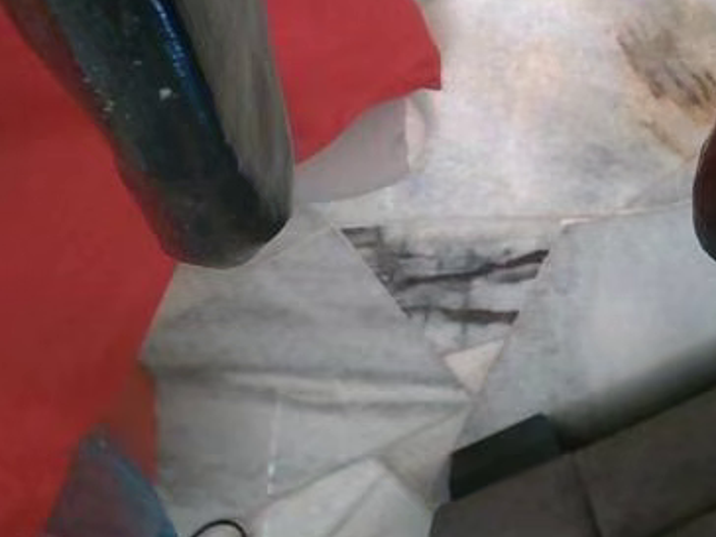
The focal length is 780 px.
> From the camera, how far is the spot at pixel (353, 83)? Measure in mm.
551
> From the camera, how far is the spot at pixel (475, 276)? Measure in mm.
775
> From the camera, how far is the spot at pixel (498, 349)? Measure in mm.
833
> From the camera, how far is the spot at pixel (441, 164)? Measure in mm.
700
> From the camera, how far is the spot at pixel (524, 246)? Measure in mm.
756
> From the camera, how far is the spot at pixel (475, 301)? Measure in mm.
793
